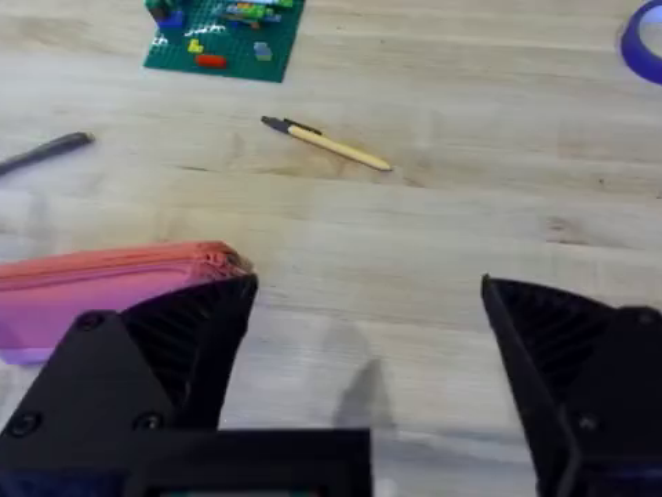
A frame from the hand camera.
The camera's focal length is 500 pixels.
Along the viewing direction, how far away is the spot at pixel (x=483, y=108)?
20.3 inches
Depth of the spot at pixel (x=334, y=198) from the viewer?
19.6 inches
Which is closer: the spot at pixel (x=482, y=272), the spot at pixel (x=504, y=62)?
the spot at pixel (x=482, y=272)
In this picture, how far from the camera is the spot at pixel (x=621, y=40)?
20.6 inches
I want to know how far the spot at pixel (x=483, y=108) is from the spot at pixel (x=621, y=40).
6.9 inches
